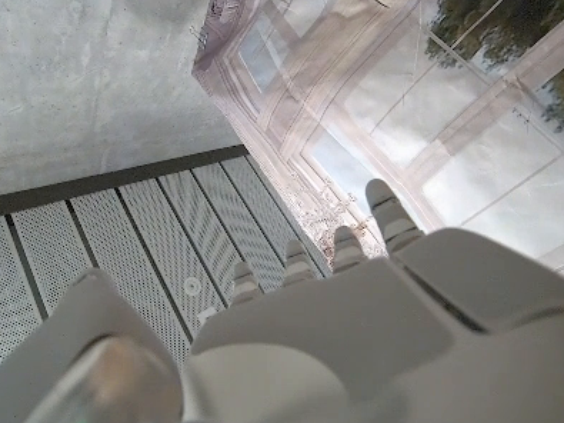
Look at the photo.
ok so point (20, 57) and point (514, 229), which one is further away from the camera in this shot
Answer:
Point (20, 57).
Checking: how far is point (496, 136) from my camera right now?
Answer:
Approx. 17.8 inches.
Please report the distance between the lens and point (104, 159).
Answer:
Approx. 50.8 inches.
